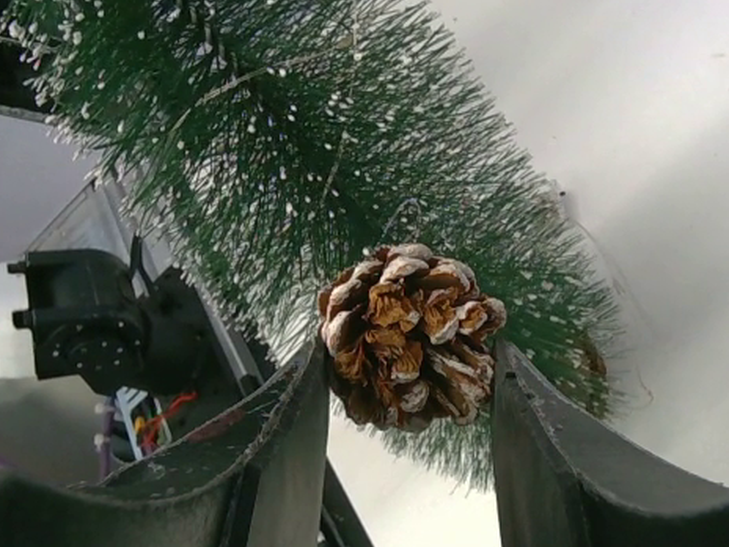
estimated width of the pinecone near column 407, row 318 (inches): 1.5
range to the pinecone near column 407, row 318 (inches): 5.0
